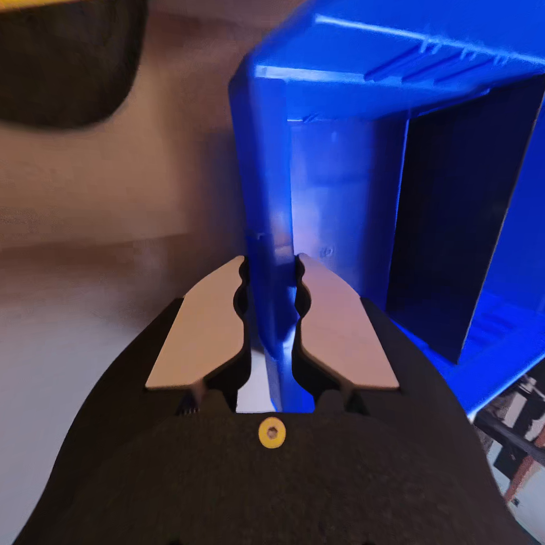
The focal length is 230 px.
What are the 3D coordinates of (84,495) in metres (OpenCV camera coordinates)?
(-0.034, 0.040, 0.041)

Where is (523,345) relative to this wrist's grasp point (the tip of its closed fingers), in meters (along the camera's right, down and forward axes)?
(0.226, 0.074, 0.061)

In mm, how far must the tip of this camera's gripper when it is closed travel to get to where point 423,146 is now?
149

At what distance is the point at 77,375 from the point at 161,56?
18.2cm

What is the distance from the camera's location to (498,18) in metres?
0.08

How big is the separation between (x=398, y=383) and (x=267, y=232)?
74 millimetres

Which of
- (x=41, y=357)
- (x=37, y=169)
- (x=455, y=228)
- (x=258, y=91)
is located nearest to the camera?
(x=258, y=91)

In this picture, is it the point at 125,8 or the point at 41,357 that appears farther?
the point at 41,357

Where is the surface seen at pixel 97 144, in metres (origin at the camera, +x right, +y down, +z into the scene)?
(-0.085, -0.062, 0.111)

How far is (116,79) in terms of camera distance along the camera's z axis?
0.10 m

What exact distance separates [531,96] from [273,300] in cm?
18.0

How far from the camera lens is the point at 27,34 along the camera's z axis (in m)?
0.08

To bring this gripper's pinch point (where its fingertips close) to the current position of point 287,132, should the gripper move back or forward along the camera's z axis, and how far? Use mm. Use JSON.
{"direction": "back", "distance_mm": 50}

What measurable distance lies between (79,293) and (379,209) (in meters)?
0.22

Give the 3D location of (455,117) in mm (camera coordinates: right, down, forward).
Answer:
(124, -105, 155)

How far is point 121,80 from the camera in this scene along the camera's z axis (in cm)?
10.1

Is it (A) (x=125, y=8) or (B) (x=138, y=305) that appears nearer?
(A) (x=125, y=8)

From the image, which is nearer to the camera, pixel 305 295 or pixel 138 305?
pixel 305 295

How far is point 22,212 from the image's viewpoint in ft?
0.35

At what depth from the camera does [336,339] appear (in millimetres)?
76

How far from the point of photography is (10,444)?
0.14 m

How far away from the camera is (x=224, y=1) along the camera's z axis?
114 millimetres

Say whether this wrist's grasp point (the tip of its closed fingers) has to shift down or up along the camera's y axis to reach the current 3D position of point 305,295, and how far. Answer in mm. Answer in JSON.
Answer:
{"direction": "down", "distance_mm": 18}

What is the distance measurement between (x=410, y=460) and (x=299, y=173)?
14.9cm

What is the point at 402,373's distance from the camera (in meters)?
0.07

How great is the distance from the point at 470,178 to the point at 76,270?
0.25 meters

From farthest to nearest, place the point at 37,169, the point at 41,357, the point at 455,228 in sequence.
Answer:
the point at 455,228, the point at 41,357, the point at 37,169
